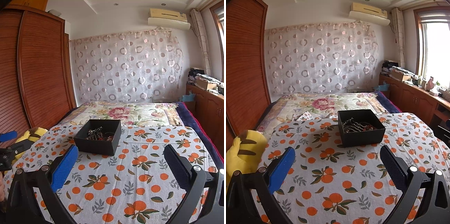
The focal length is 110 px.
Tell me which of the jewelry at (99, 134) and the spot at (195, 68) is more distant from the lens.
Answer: The spot at (195, 68).
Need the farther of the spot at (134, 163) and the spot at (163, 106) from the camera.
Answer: The spot at (163, 106).
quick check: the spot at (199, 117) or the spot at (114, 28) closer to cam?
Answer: The spot at (199, 117).
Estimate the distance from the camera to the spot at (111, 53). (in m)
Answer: 1.93 m.
